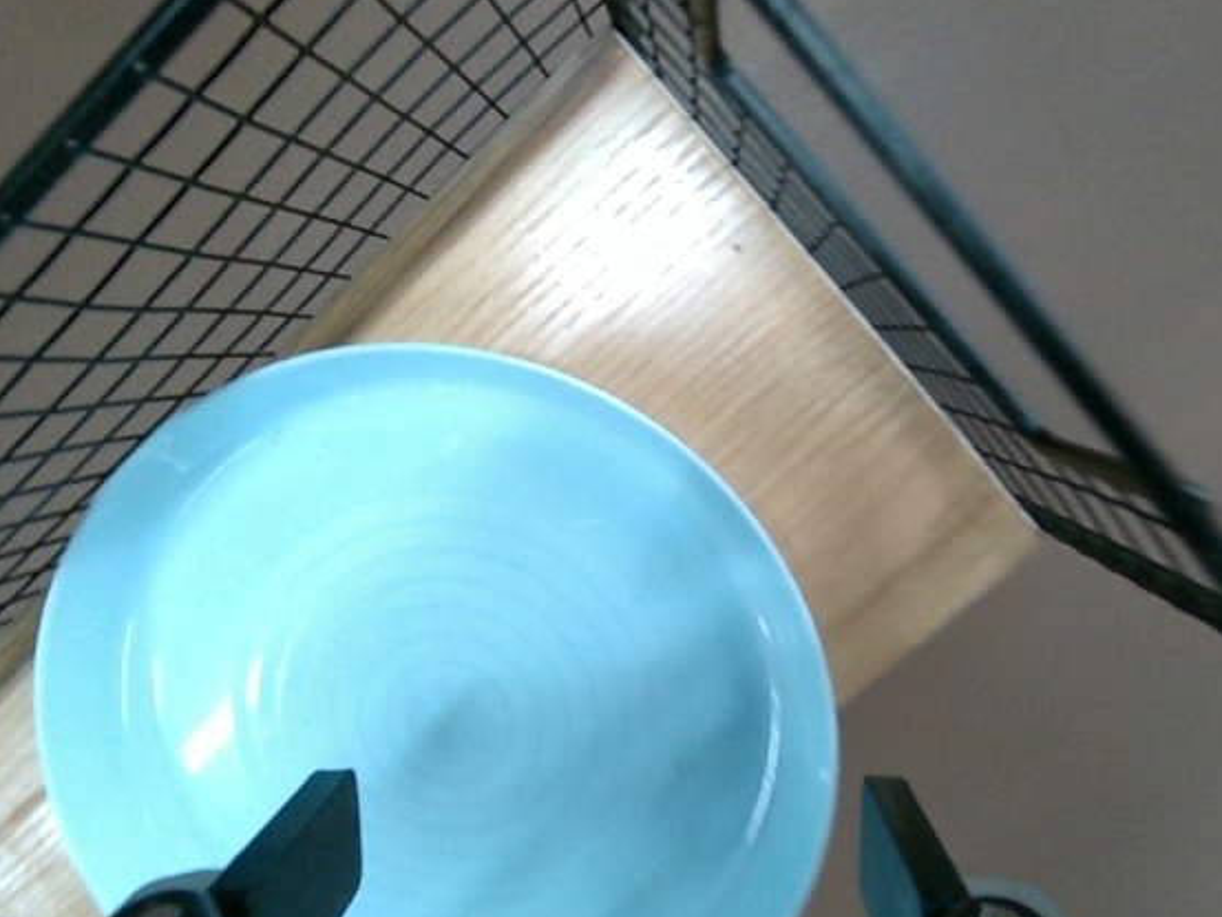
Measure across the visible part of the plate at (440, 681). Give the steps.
Real span ≈ 17.3 cm
Edges: (34, 679), (829, 679)
Span in the image = 829 - 34 = 795 px
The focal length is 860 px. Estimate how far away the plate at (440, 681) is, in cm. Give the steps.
Distance = focal length · real span / span in the image = 860 · 17.3 / 795 = 18.7 cm
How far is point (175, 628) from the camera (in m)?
0.197
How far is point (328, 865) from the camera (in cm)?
13.7
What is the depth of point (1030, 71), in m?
0.329
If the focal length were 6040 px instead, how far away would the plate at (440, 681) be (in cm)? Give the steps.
Distance = focal length · real span / span in the image = 6040 · 17.3 / 795 = 131.4 cm
